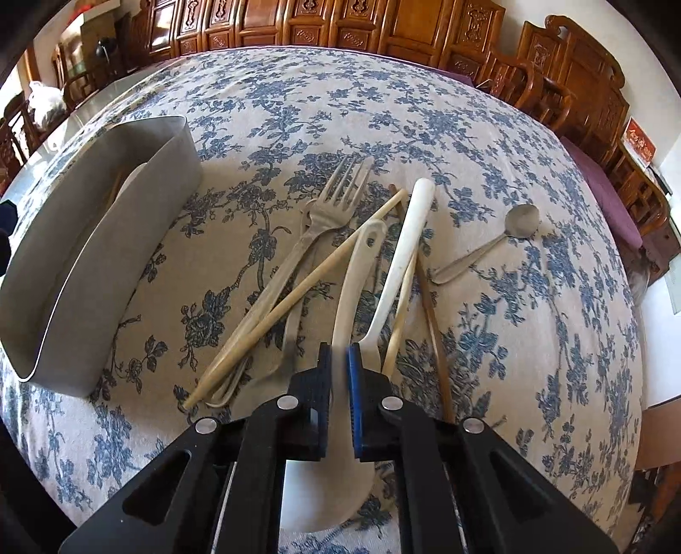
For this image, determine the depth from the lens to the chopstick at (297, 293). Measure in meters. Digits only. 0.14
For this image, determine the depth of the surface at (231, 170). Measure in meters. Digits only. 0.19
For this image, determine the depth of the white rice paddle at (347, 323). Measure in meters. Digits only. 0.13
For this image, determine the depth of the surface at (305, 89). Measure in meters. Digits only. 0.27
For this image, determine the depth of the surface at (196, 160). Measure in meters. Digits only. 0.16
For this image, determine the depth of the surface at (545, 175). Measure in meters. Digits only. 0.25
